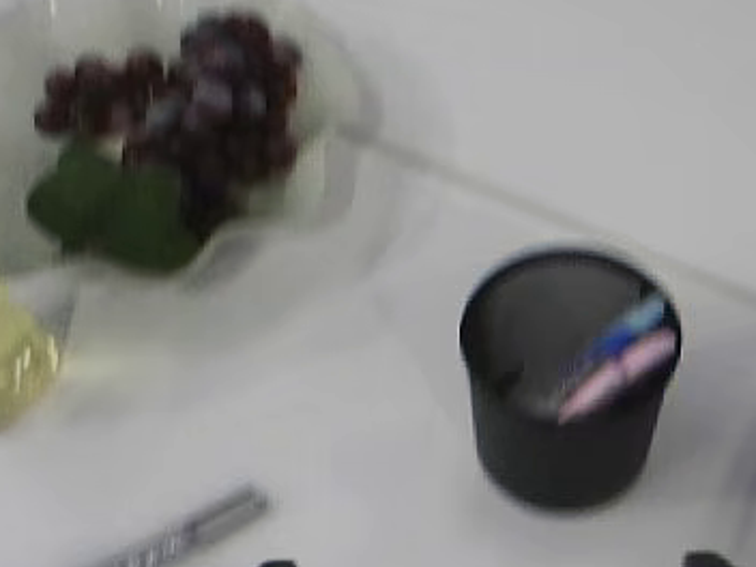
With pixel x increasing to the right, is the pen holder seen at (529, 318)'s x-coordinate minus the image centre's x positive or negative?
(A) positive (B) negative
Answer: A
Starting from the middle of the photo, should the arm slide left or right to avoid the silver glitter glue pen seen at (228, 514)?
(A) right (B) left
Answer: A
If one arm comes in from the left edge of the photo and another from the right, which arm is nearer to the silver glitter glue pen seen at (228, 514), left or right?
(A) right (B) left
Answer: B
